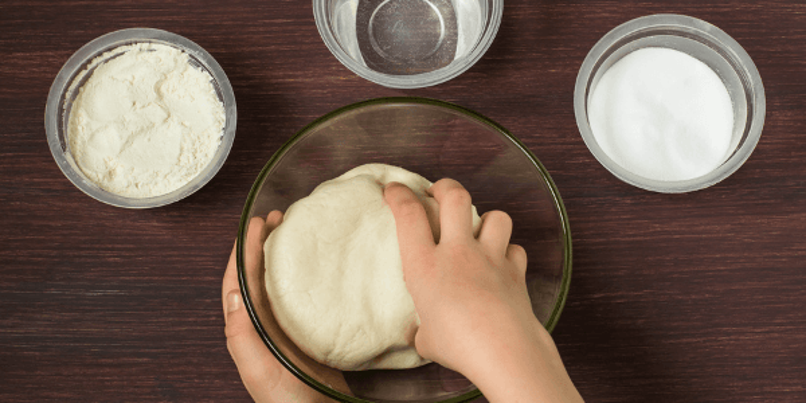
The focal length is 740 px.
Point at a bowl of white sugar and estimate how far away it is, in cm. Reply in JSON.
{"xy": [669, 104], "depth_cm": 45.7}
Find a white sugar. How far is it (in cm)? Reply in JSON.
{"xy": [662, 114], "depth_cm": 45.6}
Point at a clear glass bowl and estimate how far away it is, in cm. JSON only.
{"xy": [70, 93], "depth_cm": 45.6}
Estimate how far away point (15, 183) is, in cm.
45.8
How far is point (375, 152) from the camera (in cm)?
43.8
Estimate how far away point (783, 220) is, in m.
0.46
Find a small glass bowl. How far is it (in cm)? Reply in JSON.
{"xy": [697, 49], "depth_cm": 46.8}
